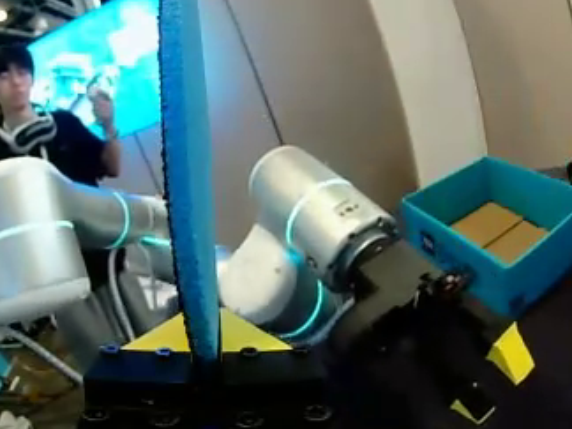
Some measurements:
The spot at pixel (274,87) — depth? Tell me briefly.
Its depth is about 1.90 metres.
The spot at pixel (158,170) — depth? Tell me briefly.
Its depth is about 2.12 metres.
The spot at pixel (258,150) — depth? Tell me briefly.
Its depth is about 2.06 metres.
